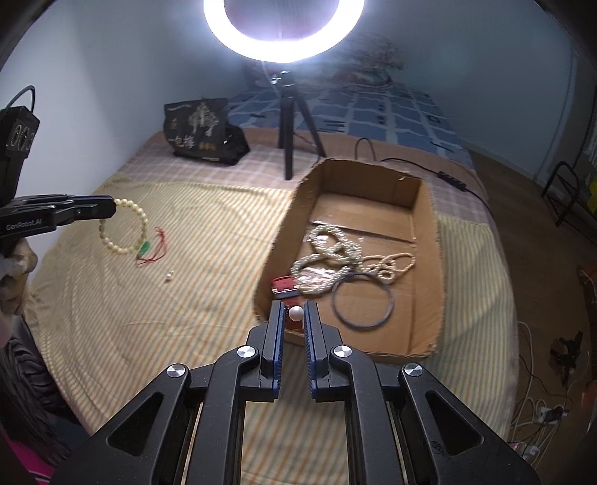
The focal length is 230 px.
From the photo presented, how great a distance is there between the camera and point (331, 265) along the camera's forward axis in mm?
280

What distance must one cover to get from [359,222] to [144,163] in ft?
1.94

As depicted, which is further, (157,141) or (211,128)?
(157,141)

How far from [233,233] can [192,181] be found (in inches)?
7.61

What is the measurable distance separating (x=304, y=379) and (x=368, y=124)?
2.282ft

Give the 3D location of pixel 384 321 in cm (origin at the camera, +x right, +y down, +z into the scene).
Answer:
(9.8, 8.1, 22.8)

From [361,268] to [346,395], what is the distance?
22.3 centimetres

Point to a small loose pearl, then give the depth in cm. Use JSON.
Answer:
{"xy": [169, 275], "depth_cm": 28.8}

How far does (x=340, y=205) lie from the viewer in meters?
0.34

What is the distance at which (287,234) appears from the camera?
0.26 metres

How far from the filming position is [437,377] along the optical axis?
0.610ft

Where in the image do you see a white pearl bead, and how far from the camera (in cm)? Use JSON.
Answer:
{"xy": [296, 313], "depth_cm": 12.9}

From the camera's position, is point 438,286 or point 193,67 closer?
point 438,286

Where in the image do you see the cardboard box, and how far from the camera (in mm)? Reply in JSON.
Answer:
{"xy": [429, 231], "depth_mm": 249}

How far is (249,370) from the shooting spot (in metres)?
0.07

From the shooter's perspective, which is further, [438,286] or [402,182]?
[402,182]

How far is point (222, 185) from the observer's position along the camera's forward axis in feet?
1.31

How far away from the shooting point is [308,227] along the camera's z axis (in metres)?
0.32

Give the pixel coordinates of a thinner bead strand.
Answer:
[391, 264]

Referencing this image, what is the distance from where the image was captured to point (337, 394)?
63mm

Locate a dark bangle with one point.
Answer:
(361,300)

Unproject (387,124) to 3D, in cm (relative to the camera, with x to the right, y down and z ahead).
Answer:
(29.9, -39.6, 61.8)
